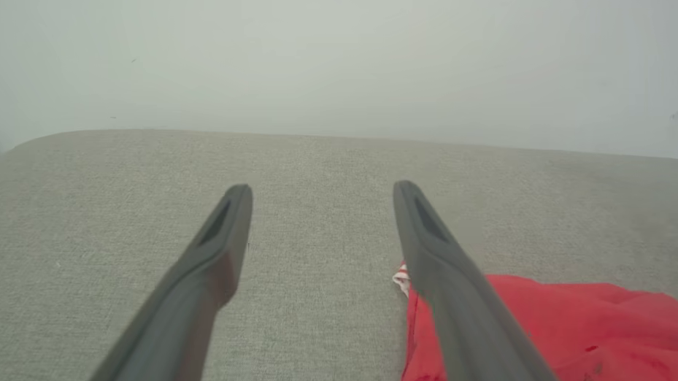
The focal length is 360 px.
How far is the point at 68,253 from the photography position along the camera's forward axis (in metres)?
0.288

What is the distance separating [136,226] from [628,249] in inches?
17.84

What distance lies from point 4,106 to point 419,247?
0.895 metres

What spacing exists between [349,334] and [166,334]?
20.2cm

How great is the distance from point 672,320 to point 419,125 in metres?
0.512

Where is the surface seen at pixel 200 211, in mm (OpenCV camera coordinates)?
(-131, 19, 337)

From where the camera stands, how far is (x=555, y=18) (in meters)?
0.585

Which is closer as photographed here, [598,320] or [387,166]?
[598,320]

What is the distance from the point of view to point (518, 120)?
0.693 metres

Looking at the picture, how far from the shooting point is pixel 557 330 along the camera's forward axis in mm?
221

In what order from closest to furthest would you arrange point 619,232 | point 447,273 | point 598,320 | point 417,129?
point 447,273
point 598,320
point 619,232
point 417,129

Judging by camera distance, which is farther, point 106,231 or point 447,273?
point 106,231

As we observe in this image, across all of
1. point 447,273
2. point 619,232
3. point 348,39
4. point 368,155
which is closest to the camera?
point 447,273

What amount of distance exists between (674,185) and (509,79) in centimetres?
30.3

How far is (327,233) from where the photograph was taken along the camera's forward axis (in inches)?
12.80

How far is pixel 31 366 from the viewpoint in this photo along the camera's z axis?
215 mm

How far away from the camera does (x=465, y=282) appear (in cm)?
7.2

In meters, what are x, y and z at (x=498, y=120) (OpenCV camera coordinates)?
(0.311, -0.137, 0.691)

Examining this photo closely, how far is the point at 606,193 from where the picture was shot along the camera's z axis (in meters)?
0.416

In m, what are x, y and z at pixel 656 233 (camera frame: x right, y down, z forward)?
(0.324, 0.045, 0.357)

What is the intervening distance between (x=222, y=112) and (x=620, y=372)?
2.143ft

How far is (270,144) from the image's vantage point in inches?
18.58

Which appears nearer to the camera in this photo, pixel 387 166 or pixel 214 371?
pixel 214 371
